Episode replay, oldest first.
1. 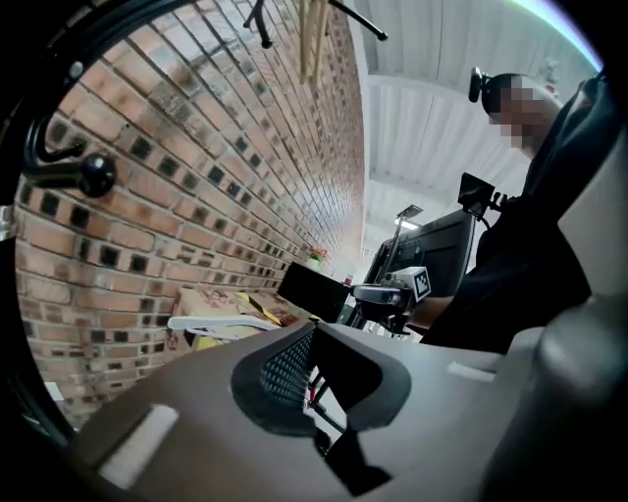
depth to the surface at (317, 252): 108.7 centimeters
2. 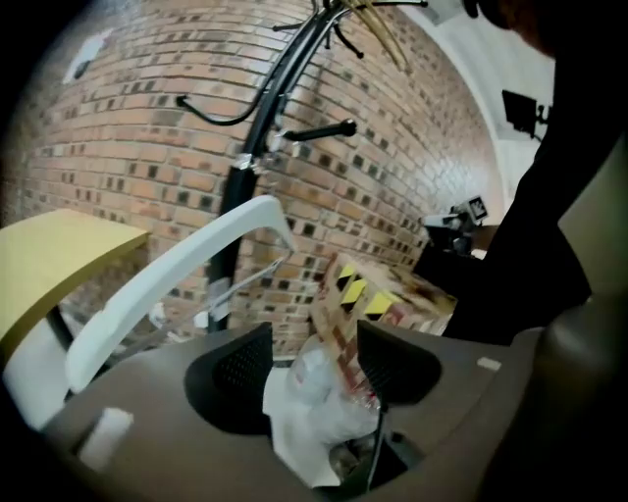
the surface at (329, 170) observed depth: 47.6 centimeters
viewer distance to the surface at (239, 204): 19.8 centimeters
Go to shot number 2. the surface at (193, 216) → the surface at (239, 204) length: 34.2 centimeters
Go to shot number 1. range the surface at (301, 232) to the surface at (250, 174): 52.3 centimeters
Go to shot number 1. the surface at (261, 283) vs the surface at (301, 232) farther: the surface at (301, 232)
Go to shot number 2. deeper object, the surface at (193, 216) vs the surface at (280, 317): the surface at (280, 317)
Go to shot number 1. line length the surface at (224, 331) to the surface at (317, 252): 84.0 centimeters
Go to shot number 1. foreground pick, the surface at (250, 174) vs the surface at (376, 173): the surface at (250, 174)
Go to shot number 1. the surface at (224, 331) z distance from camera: 30.7 centimeters
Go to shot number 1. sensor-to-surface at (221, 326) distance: 31.9 centimeters
